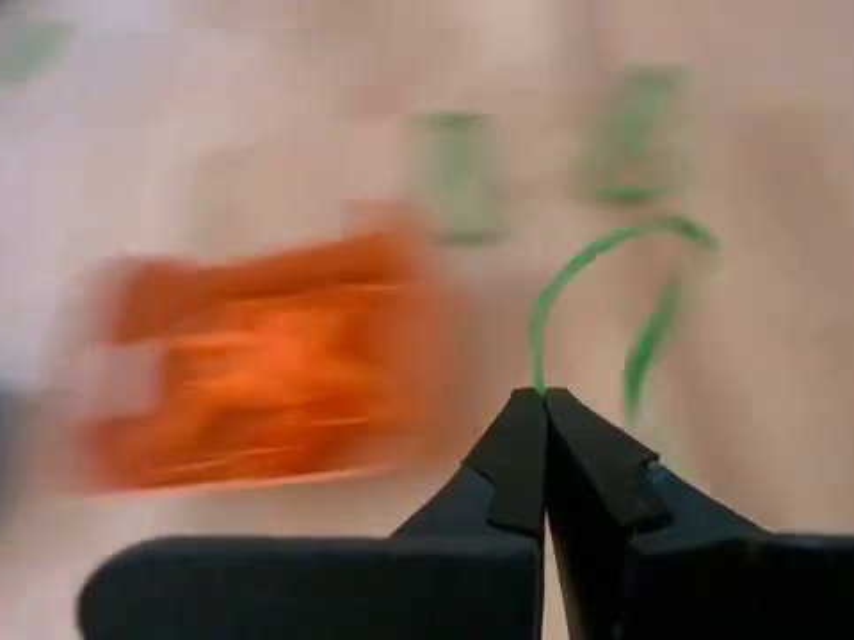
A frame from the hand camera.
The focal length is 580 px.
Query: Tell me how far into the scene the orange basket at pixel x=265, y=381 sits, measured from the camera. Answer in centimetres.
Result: Its depth is about 22.0 centimetres.
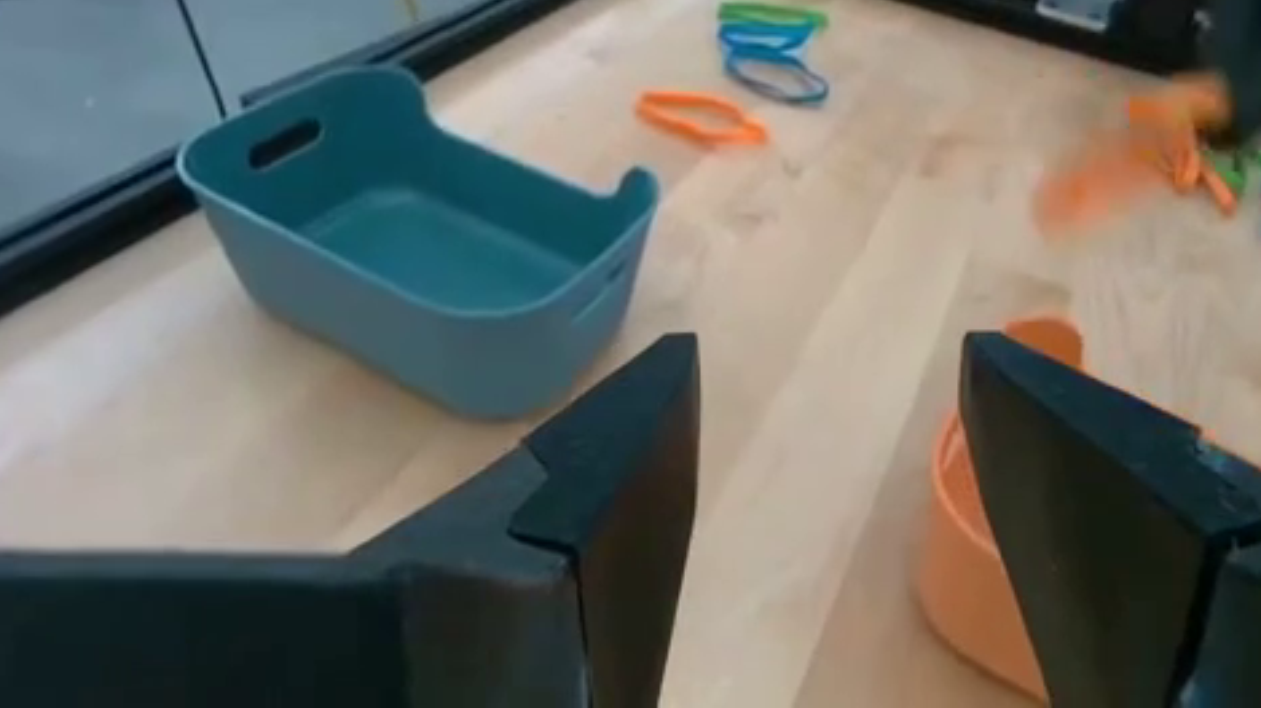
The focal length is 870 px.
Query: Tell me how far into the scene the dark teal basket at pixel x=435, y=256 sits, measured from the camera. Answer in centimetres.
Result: Its depth is about 35.2 centimetres.
